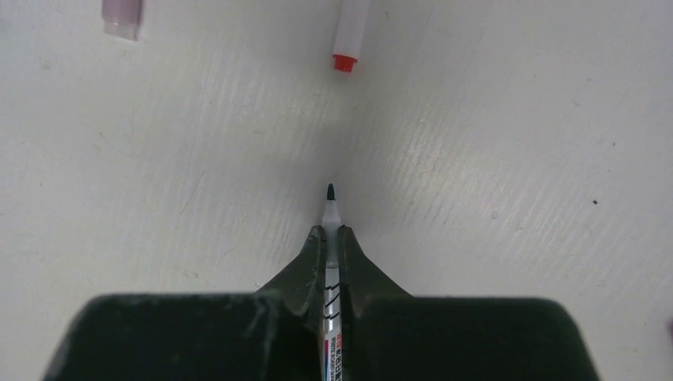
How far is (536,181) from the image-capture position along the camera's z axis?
14.3 cm

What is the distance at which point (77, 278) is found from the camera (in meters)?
0.16

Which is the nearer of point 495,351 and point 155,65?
point 495,351

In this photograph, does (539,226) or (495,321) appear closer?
(495,321)

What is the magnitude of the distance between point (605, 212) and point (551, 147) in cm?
3.8

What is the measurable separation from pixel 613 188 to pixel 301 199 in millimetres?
131

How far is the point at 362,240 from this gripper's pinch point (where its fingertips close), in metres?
0.01

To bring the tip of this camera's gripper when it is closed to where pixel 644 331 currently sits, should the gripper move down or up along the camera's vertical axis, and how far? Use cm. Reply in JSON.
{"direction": "down", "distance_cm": 4.6}

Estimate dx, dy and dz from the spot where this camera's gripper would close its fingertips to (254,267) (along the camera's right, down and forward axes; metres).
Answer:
(-0.037, 0.017, 0.009)

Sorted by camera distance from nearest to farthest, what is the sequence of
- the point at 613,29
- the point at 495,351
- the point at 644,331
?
the point at 495,351 → the point at 613,29 → the point at 644,331

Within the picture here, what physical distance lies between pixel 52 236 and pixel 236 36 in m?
0.13

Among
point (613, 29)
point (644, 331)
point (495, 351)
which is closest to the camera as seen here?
point (495, 351)

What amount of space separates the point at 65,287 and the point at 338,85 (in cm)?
16.3

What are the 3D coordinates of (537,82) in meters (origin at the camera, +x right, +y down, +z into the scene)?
(0.078, -0.044, 0.133)

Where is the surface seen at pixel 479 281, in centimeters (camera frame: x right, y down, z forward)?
(6.5, 4.0, 15.5)

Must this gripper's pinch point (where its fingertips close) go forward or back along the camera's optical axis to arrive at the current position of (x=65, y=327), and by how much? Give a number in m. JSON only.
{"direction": "forward", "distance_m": 0.022}

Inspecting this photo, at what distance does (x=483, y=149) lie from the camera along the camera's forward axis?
0.461ft

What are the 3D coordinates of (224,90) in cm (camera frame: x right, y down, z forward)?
(-4.6, -4.2, 13.9)

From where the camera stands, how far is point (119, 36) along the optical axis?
13.5 cm

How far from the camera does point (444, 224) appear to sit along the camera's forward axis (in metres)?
0.15

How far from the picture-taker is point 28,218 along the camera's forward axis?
0.516ft

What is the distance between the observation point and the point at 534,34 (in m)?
0.13

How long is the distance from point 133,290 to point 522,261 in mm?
182

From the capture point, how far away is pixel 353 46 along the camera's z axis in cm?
13.1

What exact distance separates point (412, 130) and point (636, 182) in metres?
0.10

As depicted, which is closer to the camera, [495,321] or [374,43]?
[495,321]

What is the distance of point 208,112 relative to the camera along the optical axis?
0.465ft
